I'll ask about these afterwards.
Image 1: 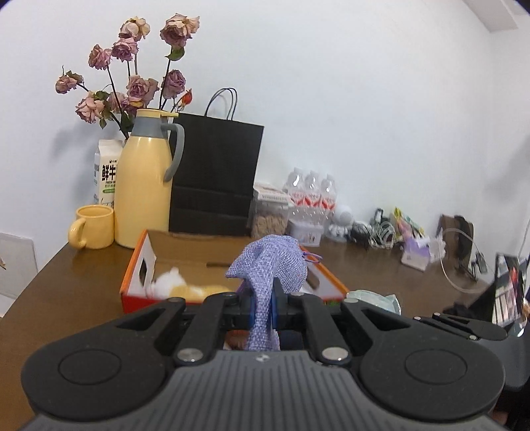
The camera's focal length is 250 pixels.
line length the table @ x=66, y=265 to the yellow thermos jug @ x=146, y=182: 247 mm.
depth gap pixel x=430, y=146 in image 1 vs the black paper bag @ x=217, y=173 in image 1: 281 mm.
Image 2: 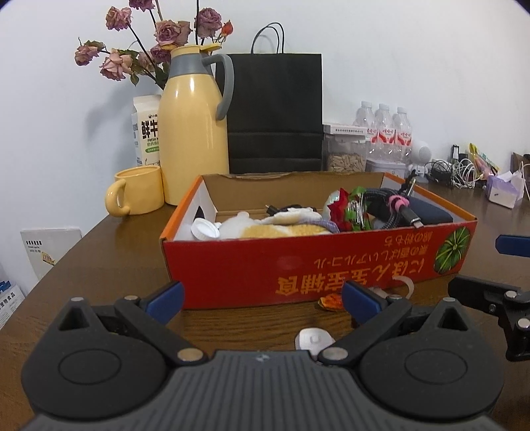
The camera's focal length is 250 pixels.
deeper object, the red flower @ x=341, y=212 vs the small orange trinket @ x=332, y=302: The red flower.
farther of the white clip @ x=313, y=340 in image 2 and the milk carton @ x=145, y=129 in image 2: The milk carton.
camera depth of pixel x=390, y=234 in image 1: 906 mm.
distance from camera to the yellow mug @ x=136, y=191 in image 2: 412 mm.
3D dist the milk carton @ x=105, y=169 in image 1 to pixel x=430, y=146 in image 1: 1284 mm.
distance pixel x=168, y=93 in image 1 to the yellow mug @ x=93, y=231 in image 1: 363 mm.
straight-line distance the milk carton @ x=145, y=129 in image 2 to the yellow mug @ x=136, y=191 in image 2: 158 mm.
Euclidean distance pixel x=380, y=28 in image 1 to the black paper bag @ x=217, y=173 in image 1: 928 mm.
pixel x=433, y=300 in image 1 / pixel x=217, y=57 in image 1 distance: 948 mm.
